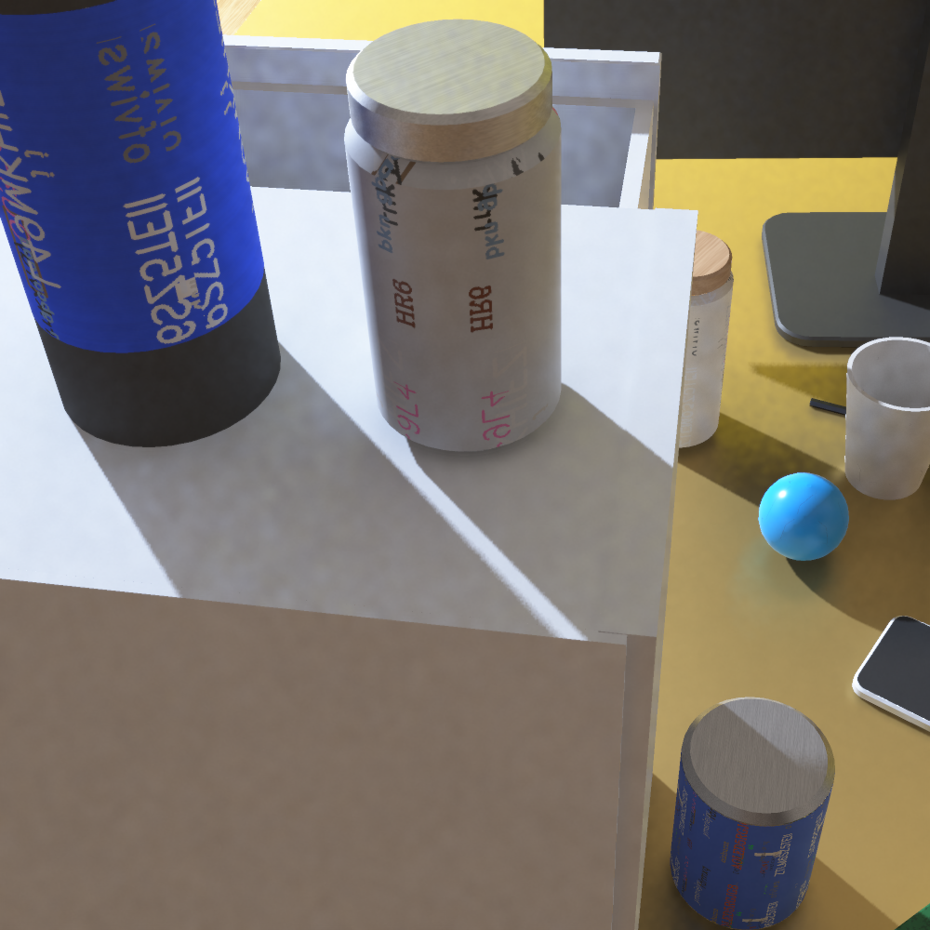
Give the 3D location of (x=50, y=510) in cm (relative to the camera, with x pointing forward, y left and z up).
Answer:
(43.7, 13.0, -1.4)

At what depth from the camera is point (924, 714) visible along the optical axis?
2.669 ft

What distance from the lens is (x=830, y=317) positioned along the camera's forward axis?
1.08m

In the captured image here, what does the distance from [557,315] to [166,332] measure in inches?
4.69

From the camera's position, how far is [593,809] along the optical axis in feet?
1.47

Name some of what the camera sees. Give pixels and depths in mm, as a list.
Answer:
- can (750,811): 658 mm
- cup (883,429): 898 mm

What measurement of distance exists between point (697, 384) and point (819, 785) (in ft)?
1.15

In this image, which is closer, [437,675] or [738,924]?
[437,675]

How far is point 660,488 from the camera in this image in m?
0.43

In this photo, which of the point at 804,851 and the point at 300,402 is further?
the point at 804,851

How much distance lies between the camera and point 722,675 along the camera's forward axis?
0.85 meters

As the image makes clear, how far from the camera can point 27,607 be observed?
0.43 m

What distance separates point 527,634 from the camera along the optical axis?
1.289ft

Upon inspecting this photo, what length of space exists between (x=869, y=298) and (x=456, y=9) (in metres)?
0.63

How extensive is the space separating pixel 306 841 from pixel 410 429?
160mm

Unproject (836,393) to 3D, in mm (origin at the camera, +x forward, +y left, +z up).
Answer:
(1028, -273, 52)

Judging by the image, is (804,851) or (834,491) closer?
(804,851)

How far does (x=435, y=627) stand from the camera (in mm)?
398
